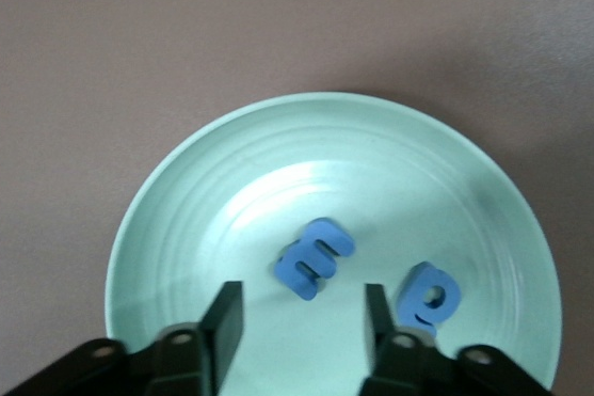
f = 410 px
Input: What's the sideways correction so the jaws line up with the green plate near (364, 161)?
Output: Approximately 1.1 in right.
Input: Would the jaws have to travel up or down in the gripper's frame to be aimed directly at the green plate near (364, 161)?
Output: You'd move up.
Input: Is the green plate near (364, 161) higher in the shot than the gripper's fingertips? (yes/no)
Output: Yes.
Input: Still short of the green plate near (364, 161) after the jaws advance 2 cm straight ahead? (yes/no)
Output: Yes.
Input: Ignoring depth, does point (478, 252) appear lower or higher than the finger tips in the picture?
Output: Point (478, 252) is higher in the picture.
